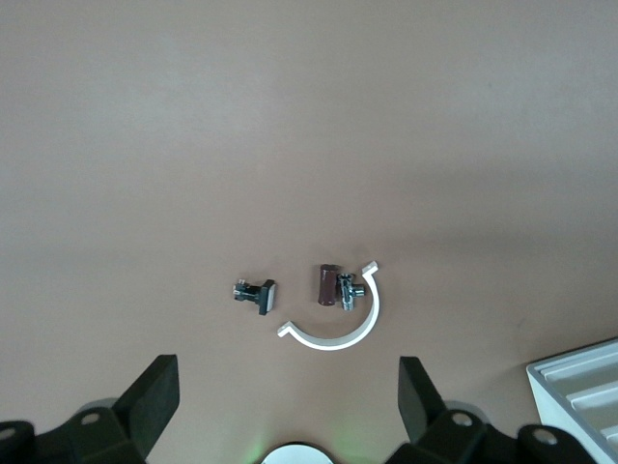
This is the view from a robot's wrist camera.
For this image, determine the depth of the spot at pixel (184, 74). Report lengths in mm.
approximately 536 mm
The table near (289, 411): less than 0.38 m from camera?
no
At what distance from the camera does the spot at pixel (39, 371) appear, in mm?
approximately 674 mm
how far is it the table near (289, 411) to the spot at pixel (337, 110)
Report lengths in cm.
approximately 52.5 cm
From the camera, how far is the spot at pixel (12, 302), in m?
approximately 0.639 m
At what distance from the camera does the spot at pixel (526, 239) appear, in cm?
approximately 58.4 cm
